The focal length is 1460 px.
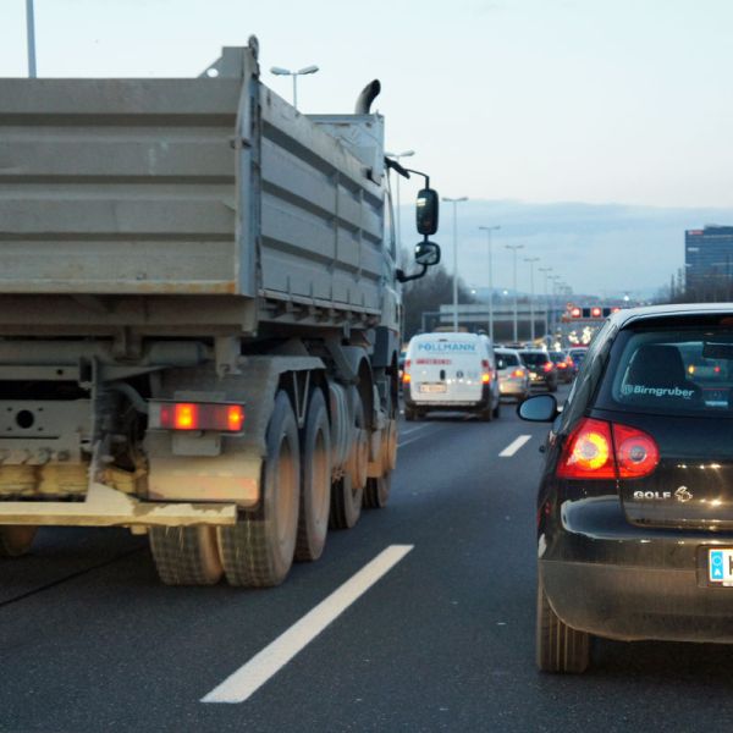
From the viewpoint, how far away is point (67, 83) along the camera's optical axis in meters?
6.85

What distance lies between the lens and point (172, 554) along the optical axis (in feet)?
25.8

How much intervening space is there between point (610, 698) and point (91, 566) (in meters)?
4.38

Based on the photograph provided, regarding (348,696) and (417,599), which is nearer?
(348,696)

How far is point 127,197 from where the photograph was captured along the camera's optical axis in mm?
6867

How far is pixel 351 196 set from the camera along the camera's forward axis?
10.2 m

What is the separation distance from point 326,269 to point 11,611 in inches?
121

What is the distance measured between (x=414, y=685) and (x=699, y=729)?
3.87 feet

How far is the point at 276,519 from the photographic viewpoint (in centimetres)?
793

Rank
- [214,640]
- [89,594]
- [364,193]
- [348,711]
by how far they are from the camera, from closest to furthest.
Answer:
[348,711] → [214,640] → [89,594] → [364,193]

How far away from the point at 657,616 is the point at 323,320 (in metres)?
4.54

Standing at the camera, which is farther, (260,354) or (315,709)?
(260,354)

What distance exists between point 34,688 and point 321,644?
1.38 metres

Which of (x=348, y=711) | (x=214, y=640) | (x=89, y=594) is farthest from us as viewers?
(x=89, y=594)

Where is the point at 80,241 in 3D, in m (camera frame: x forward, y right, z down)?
(6.88, -1.35, -0.59)

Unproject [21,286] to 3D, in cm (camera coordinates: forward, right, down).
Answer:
(684, -161, -37)

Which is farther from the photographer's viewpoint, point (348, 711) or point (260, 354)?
point (260, 354)

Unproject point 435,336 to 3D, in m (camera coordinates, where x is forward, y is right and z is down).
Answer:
(31.17, 1.47, -0.64)

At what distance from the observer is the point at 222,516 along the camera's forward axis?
285 inches

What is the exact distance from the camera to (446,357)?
30828 mm

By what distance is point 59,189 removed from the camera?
6.90 metres

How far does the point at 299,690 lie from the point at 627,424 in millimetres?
1615

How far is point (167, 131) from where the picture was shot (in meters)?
6.85
